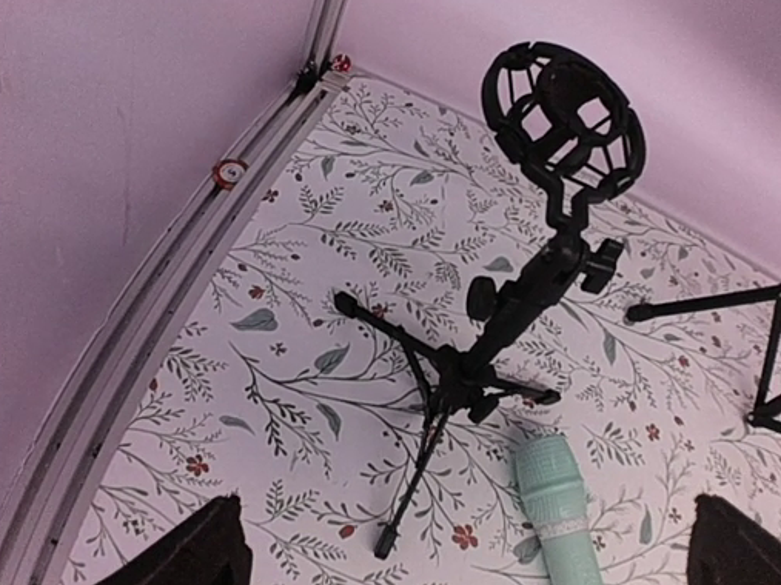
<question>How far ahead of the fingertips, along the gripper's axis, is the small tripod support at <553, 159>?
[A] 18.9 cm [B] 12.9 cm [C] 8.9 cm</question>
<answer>[A] 18.9 cm</answer>
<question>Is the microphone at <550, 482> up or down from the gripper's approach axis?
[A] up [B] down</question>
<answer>[B] down</answer>
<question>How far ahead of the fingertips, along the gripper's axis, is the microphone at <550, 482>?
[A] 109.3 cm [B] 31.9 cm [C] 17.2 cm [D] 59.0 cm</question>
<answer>[C] 17.2 cm</answer>
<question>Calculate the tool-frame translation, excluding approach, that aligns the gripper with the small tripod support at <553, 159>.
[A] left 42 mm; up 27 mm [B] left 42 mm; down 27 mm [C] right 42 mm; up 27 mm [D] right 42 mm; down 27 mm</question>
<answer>[C] right 42 mm; up 27 mm</answer>
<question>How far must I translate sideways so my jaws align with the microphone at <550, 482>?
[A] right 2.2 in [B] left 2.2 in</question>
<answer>[A] right 2.2 in</answer>
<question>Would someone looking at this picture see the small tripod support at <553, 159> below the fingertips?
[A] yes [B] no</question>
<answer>[B] no</answer>
